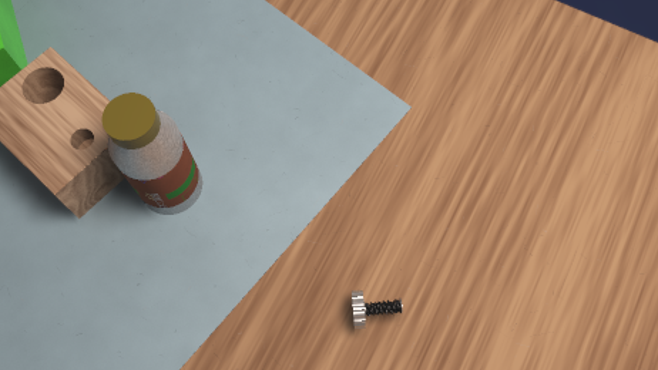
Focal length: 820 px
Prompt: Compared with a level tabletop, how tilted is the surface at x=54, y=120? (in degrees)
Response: 0 degrees

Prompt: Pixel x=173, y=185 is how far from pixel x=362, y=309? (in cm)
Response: 14.3 cm

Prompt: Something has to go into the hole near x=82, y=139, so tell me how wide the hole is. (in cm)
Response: 1.5 cm

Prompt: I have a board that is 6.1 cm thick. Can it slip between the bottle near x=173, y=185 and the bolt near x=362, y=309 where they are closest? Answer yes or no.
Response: yes

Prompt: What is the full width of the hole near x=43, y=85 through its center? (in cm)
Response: 2.7 cm

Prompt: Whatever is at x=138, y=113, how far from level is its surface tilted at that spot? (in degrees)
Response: 0 degrees

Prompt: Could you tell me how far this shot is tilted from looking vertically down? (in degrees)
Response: 20 degrees

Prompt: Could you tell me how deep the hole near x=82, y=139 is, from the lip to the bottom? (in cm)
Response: 1.7 cm

